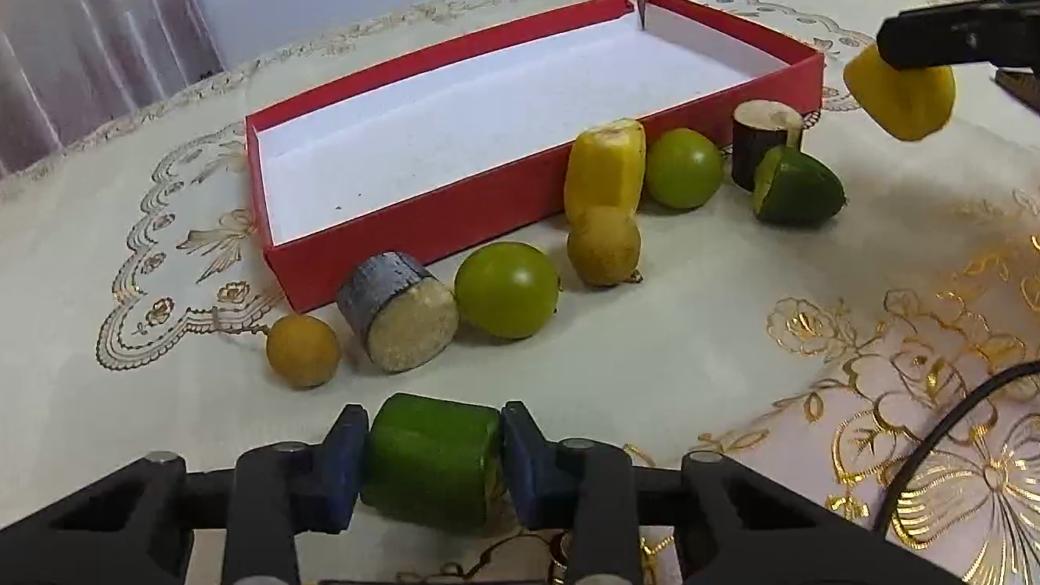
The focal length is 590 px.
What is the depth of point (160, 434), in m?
0.207
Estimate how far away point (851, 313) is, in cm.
16.8
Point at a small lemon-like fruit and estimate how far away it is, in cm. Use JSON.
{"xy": [301, 349], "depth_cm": 19.9}
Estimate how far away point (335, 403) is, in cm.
20.1
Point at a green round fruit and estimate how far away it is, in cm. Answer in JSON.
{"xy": [505, 285], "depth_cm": 19.3}
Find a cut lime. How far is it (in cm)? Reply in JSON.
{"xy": [797, 189], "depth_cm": 20.0}
